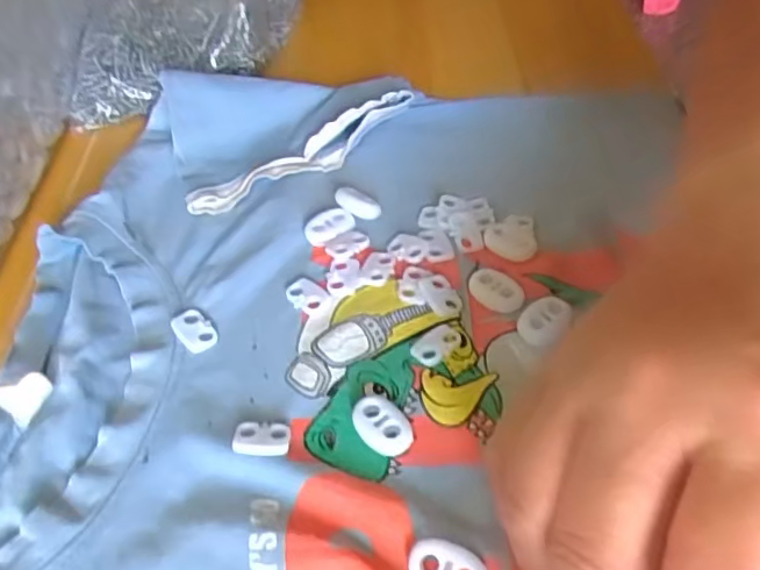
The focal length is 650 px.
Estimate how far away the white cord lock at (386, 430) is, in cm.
21.5
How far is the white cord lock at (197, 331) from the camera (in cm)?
24.6
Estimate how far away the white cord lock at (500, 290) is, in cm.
24.8
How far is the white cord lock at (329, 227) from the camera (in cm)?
27.6
